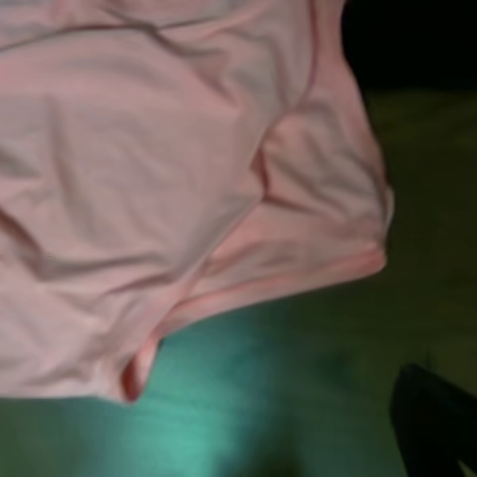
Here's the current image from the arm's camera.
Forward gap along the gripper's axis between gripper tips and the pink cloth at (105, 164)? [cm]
34.2 cm
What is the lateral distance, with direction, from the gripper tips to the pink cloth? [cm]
Left by 7.5 cm
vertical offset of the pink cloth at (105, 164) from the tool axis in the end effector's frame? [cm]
Down by 4.1 cm
